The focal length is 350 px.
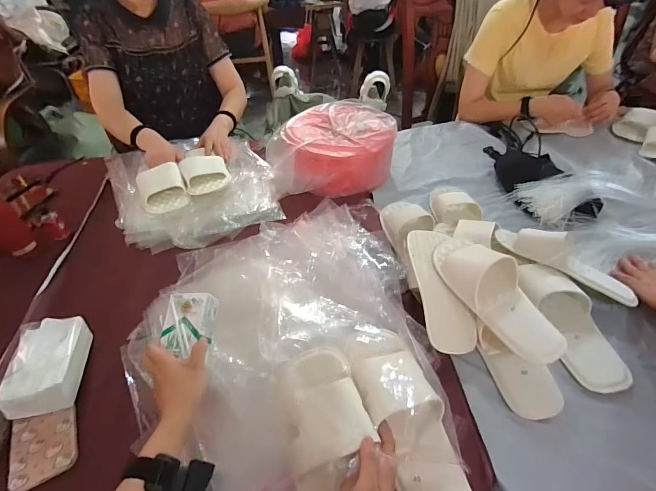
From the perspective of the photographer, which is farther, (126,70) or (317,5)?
(317,5)

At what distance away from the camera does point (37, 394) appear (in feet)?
1.61

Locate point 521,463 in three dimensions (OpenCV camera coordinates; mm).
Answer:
(266, 300, 487)

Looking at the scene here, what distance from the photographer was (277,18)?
2141 mm

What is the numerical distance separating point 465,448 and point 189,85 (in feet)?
3.76

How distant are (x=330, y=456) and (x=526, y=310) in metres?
0.37

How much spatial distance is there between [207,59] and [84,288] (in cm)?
78.1

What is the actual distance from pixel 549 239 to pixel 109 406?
2.556ft

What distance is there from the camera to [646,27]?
3.943 ft

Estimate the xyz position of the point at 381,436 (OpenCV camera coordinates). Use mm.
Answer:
(68, 245, 453)

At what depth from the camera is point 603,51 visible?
994 mm

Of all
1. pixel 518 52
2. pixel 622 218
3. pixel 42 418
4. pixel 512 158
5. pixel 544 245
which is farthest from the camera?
pixel 518 52

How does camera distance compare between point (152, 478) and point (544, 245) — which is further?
point (544, 245)

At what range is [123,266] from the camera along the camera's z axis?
727 millimetres

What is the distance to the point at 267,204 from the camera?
32.53 inches

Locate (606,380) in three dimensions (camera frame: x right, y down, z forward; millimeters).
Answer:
(412, 200, 523)

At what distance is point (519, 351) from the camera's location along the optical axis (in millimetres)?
523

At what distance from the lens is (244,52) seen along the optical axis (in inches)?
84.61

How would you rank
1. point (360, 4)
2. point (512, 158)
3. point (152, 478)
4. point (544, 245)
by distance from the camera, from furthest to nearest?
1. point (360, 4)
2. point (512, 158)
3. point (544, 245)
4. point (152, 478)

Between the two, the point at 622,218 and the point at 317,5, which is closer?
the point at 622,218

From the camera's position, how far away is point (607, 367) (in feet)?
1.76

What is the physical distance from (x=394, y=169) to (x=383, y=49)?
5.246 feet

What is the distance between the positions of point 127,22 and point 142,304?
0.79 meters
